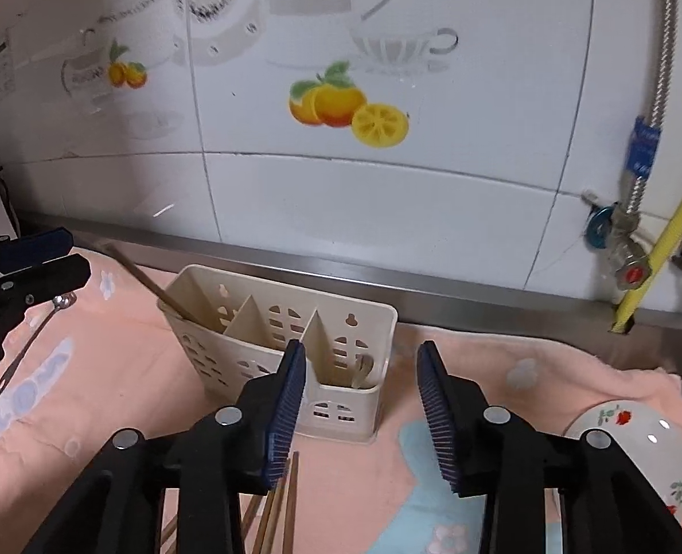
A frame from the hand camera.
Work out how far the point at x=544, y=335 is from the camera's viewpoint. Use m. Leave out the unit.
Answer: 0.313
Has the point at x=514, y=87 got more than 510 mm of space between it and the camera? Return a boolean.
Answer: false
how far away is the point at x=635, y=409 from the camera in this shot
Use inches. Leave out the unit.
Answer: 10.7
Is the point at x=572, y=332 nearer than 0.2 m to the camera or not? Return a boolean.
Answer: false
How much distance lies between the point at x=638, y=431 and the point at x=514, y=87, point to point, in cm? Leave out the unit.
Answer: 37.9
